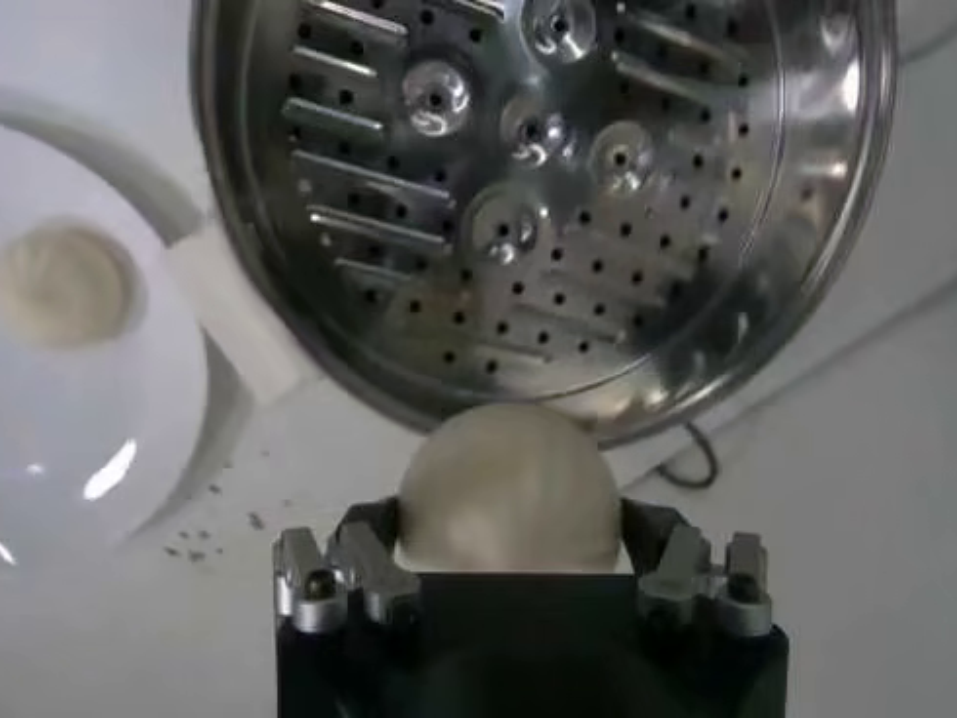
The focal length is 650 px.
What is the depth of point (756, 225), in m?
0.350
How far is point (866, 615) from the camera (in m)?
0.644
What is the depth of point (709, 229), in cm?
35.7
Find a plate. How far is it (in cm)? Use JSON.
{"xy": [53, 467], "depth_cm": 47.2}
